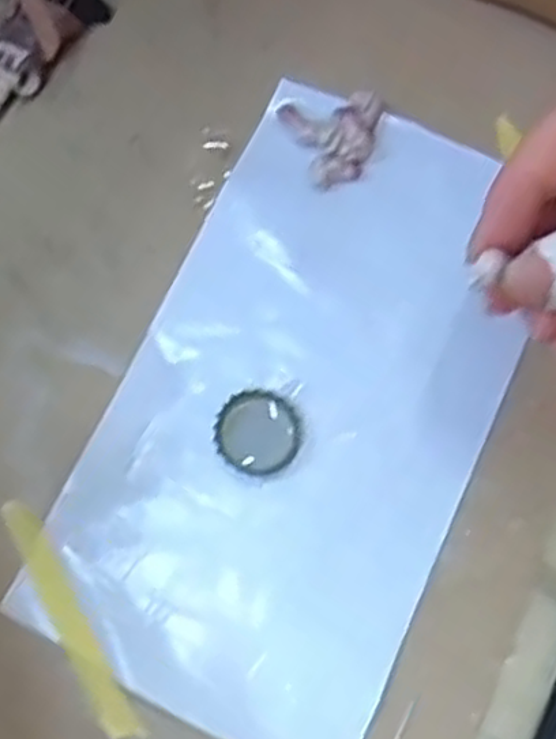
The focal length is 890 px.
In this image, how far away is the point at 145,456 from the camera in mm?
302

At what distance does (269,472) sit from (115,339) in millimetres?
72

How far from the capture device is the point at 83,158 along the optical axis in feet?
1.075

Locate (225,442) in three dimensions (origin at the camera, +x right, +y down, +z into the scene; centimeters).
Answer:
(-1.8, 2.5, 30.2)

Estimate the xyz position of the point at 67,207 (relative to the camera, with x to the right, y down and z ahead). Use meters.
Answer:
(-0.078, -0.060, 0.323)

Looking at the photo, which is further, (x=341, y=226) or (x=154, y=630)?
(x=341, y=226)

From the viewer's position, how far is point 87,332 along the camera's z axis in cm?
31.2

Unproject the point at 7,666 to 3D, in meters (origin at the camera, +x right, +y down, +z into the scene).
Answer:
(-0.086, 0.094, 0.282)

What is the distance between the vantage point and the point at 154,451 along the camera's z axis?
30.3cm

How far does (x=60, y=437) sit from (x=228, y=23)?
0.176 meters

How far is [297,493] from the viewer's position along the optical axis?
302 mm

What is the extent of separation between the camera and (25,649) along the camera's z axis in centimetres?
28.4

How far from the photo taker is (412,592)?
29.8cm

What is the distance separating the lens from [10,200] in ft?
1.055

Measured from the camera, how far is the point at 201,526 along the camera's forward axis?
29.7 centimetres

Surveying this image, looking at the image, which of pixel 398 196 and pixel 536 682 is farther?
pixel 398 196

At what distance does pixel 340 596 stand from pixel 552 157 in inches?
6.04

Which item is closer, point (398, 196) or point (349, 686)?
point (349, 686)

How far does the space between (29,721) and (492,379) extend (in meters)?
0.187

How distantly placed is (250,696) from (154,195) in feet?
0.581

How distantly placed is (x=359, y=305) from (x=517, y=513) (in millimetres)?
88
